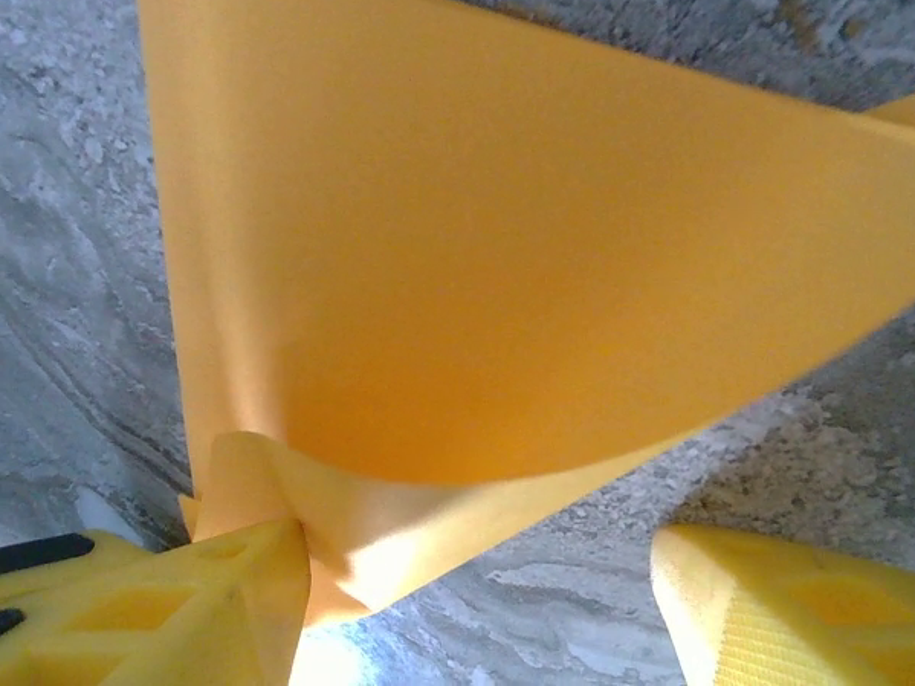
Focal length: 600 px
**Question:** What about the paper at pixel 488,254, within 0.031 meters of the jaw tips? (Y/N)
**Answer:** N

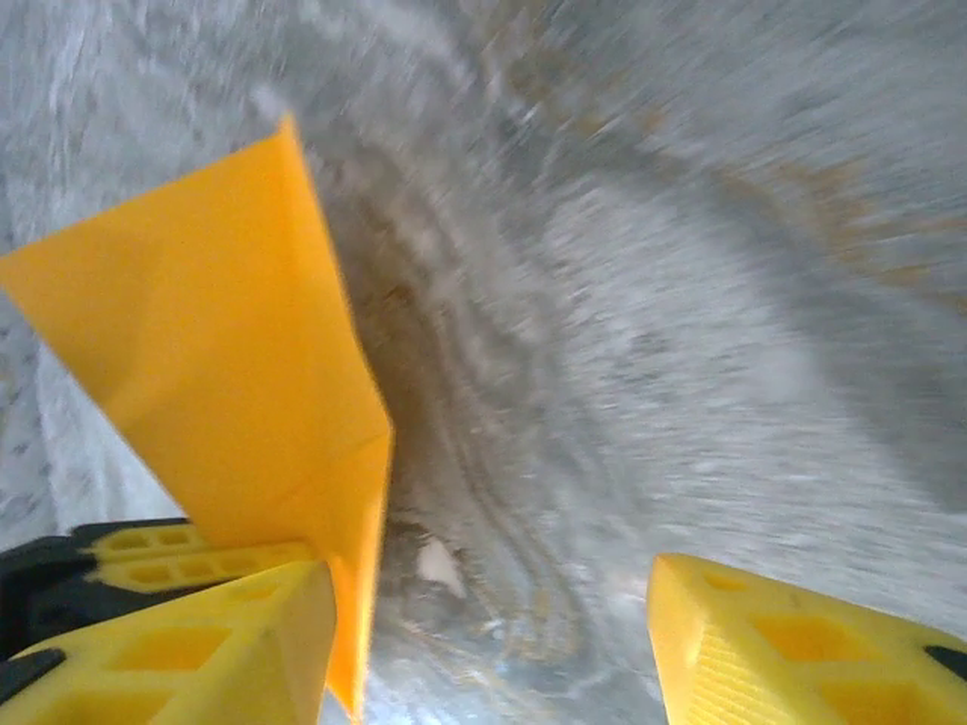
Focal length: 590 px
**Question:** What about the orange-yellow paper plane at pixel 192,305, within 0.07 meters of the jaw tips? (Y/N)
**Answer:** N

